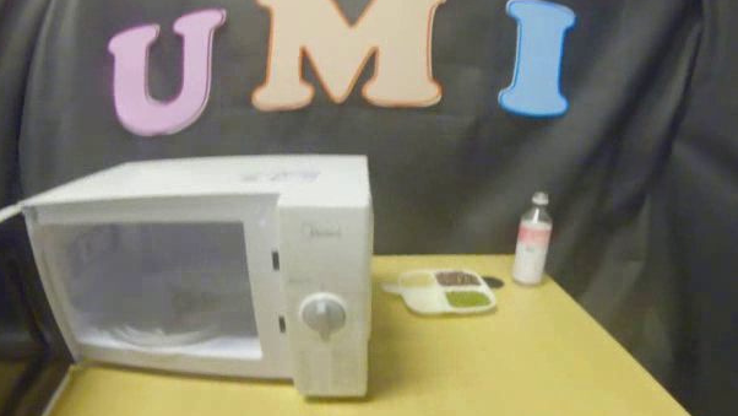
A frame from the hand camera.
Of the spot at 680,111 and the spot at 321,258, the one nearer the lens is the spot at 321,258.
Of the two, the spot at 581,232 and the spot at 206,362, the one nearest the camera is the spot at 206,362.
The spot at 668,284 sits 75.4cm from the camera.
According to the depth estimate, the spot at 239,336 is 44.2cm from the camera.
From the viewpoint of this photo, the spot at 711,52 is 61.1cm away.
